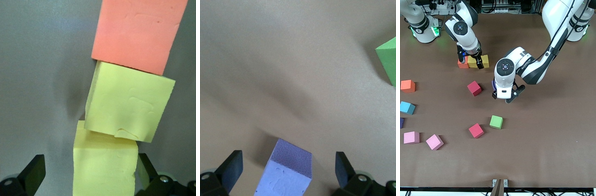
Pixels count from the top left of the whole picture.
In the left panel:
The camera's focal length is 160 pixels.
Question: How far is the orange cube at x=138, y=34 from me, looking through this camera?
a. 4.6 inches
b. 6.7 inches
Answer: a

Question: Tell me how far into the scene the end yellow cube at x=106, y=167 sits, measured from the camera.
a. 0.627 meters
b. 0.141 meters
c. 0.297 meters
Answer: b

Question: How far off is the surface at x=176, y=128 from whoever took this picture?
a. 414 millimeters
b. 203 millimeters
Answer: b

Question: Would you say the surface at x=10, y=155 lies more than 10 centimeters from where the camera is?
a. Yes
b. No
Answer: a

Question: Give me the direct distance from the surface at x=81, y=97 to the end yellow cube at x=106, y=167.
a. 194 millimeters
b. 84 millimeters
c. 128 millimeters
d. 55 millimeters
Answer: b

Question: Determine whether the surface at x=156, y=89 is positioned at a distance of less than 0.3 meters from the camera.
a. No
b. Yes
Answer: b

